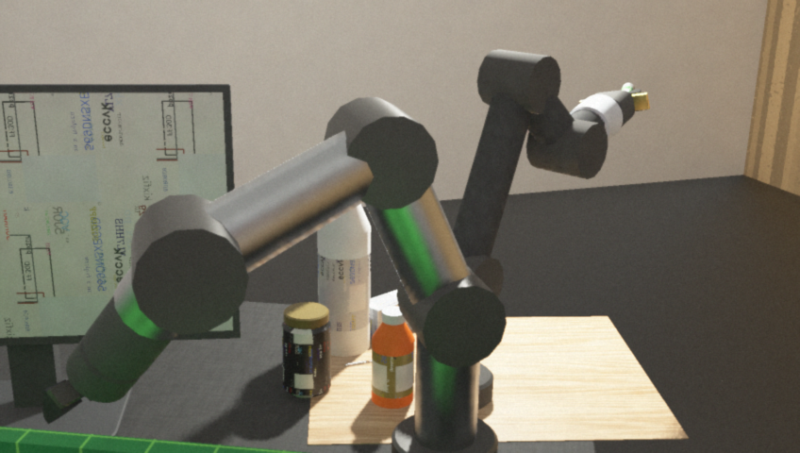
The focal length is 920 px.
What distance separates the bottle at column 392, row 361 from the camera?
(A) 1.175m
(B) 2.307m
Answer: (A) 1.175m
From where this photo was taken, how far away is the jar at column 307, row 349?
(A) 1.191m
(B) 2.612m
Answer: (A) 1.191m
Estimate how far from the lens point column 438, row 407 is.
(A) 1.562m
(B) 1.021m
Answer: (B) 1.021m
Is point column 194, row 117 more than 2.4m from where the picture was taken?
(A) No
(B) Yes
Answer: (A) No
how much further is point column 580, row 239 than point column 473, row 333 from the cam
(A) 5.922m
(B) 1.457m
(C) 2.938m
(D) 0.723m
Answer: (C) 2.938m
Find the depth of point column 171, row 260.
(A) 1.192m
(B) 0.301m
(C) 0.477m
(D) 0.754m
Answer: (D) 0.754m
Could you estimate how far point column 732, row 316 is from the camera?
(A) 3.163m
(B) 5.838m
(C) 10.773m
Answer: (A) 3.163m
I need to know if point column 599, row 126 is closer than 2m to the camera.
(A) Yes
(B) No
Answer: (A) Yes
